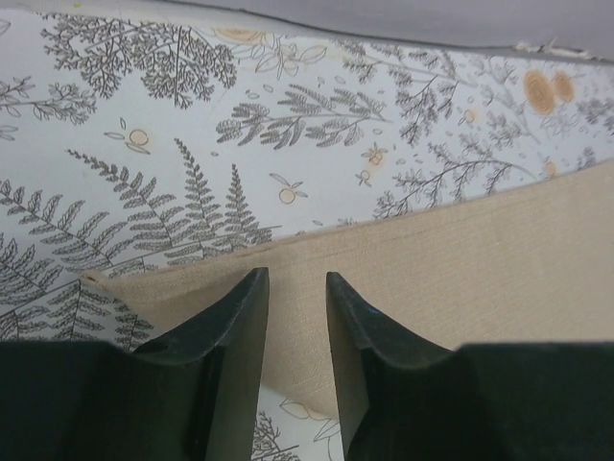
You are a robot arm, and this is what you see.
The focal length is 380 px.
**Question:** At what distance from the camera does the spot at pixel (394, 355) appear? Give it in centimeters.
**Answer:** 6.9 cm

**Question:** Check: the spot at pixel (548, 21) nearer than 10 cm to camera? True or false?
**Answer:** false

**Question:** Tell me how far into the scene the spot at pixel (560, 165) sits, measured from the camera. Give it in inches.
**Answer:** 12.0 in

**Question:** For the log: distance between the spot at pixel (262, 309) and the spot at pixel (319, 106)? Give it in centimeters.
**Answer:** 12.9 cm

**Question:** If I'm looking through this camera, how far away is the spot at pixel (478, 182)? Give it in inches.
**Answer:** 10.1 in

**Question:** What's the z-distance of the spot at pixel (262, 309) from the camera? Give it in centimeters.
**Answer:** 12.8 cm

